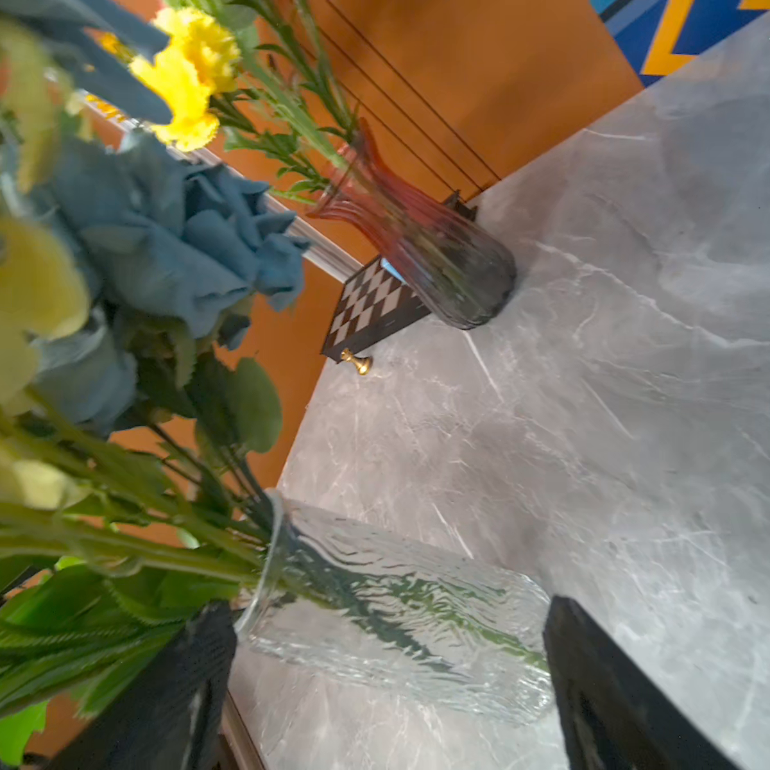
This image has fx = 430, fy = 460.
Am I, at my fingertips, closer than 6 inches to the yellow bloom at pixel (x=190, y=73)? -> No
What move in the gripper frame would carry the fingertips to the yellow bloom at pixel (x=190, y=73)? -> Left by 4.4 inches; up by 4.8 inches; forward by 8.7 inches
